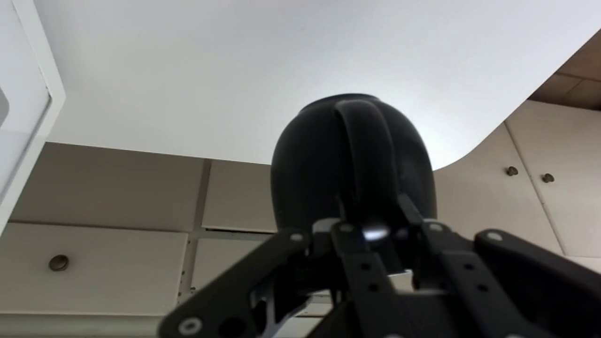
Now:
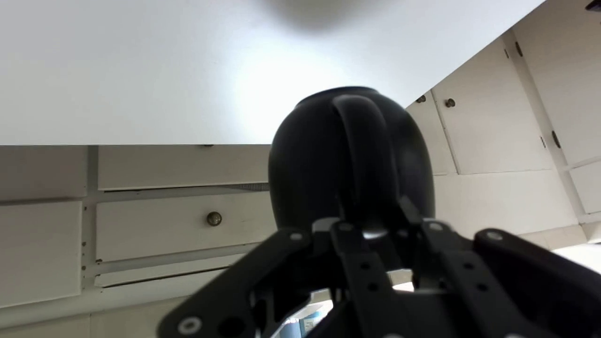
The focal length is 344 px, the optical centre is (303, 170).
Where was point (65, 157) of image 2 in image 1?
[182, 196]
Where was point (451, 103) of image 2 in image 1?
[549, 178]
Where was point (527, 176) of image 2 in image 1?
out of view
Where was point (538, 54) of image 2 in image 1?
out of view
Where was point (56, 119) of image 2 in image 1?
[197, 130]
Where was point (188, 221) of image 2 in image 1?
hidden
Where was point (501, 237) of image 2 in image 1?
on the gripper
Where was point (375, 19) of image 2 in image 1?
[446, 42]
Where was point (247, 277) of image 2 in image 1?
on the gripper
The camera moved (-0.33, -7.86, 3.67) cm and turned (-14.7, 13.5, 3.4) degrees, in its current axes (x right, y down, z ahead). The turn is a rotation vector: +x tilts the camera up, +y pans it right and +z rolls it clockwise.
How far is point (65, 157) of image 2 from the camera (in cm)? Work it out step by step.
Match in image 1: (182, 196)
Lens distortion: small
Without the rotation = (182, 196) rotated by (14.7, -13.5, -3.4) degrees = (77, 115)
Shift in y = 115 − 157 = -42 px
Pixels from centre = 115 − 170 = -55 px
Depth = (focal length × move down − pixels from centre × move ahead) ÷ shift = (344 × (-7.86) − (-55) × 3.67) ÷ (-42) = (-2703.84 − (-201.85)) ÷ (-42) = -2501.99 ÷ (-42) = 59.6 cm
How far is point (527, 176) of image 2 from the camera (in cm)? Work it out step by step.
Match in image 1: out of view, so can't triangulate
Estimated depth ≈ 111.1 cm
